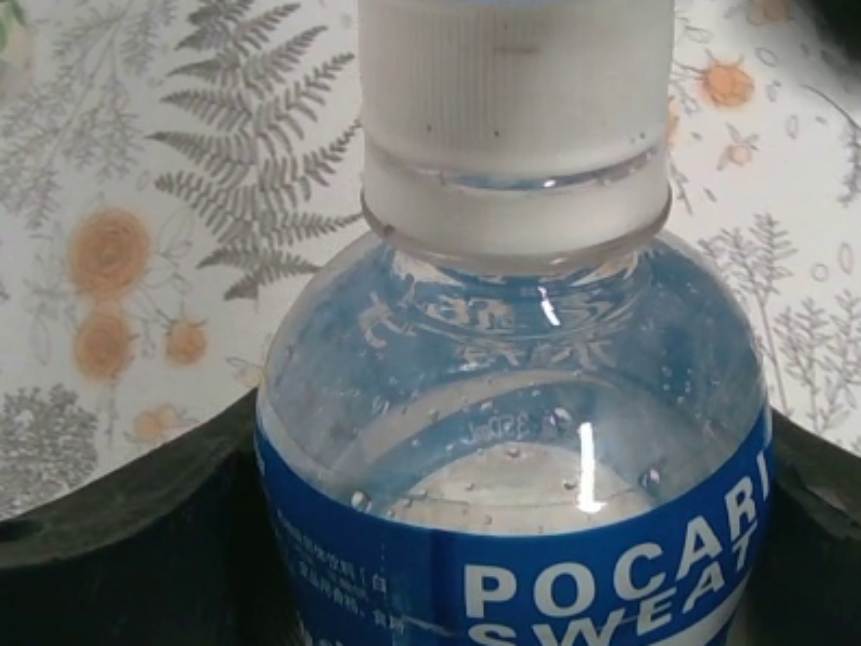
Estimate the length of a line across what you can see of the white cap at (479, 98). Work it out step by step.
Actual span ≈ 2.7 cm
Edges: (363, 98), (666, 98)
Span in the image = 666 - 363 = 303 px
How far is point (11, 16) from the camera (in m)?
0.39
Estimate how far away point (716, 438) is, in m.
0.09
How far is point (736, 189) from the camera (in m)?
0.34
